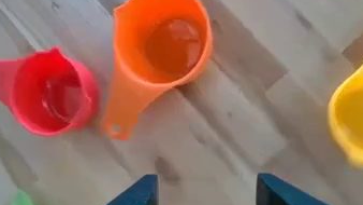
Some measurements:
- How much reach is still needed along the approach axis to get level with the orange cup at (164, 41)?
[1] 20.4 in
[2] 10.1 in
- 2
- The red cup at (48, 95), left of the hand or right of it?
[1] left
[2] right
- 1
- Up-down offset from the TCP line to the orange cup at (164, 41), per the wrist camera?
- 0.6 in up
